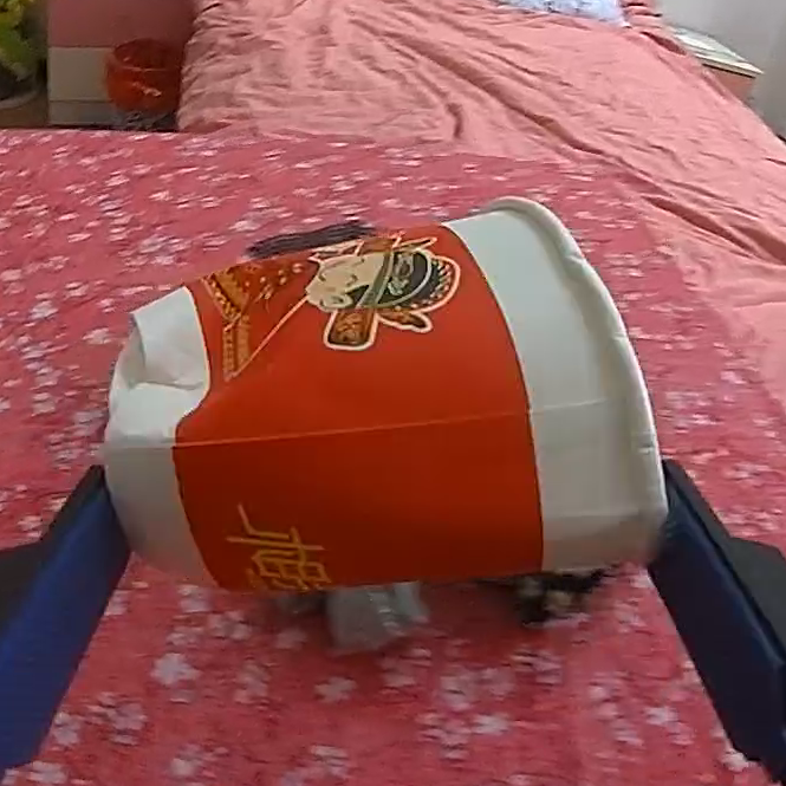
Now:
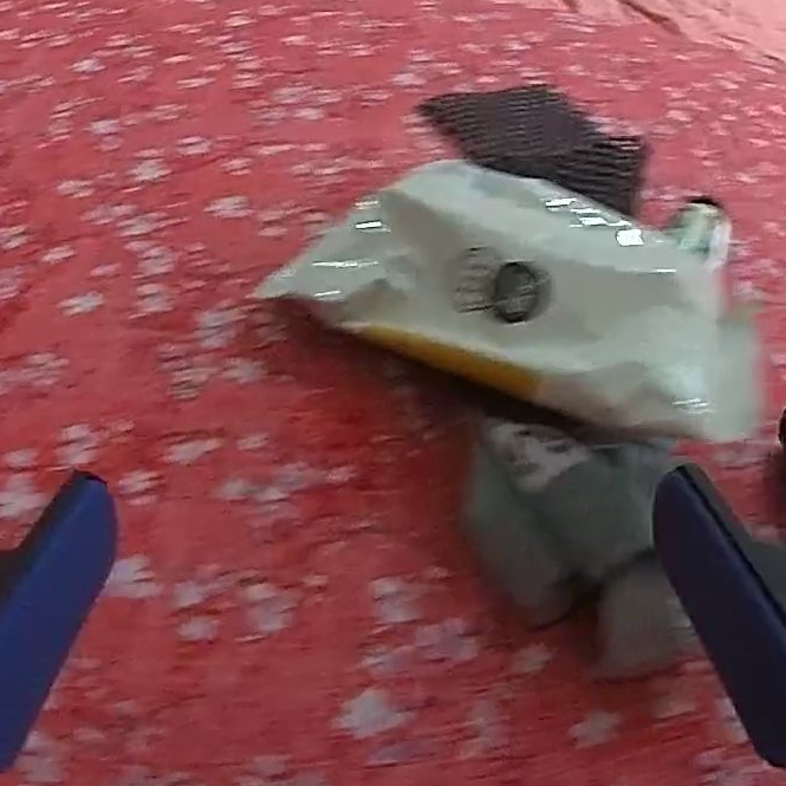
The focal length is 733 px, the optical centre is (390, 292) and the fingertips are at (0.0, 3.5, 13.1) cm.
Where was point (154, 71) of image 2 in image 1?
[49, 228]
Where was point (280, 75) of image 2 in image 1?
[144, 227]
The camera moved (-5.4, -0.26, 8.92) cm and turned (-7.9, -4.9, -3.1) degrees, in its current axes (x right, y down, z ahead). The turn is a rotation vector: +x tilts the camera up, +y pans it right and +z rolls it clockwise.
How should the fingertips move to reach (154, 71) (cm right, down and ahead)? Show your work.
Same point in image 1: (49, 228)
Lens distortion: too large to triangulate
Estimated depth ≈ 30.3 cm
Right of the camera ≈ -10.5 cm
Down from the camera ≈ -9.8 cm
Offset = (right, down, depth) - fingertips = (-10.5, -9.8, 30.3) - (0.0, 3.5, 13.1) = (-10.5, -13.3, 17.2) cm
Would closing now pinch that exact spot? no
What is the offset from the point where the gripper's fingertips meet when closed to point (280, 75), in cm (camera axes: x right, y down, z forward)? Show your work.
Same point in image 1: (144, 227)
Lens distortion: too large to triangulate
Estimated depth ≈ 31.6 cm
Right of the camera ≈ -4.9 cm
Down from the camera ≈ -9.7 cm
Offset = (right, down, depth) - fingertips = (-4.9, -9.7, 31.6) - (0.0, 3.5, 13.1) = (-4.9, -13.2, 18.5) cm
Would closing now pinch that exact spot? no
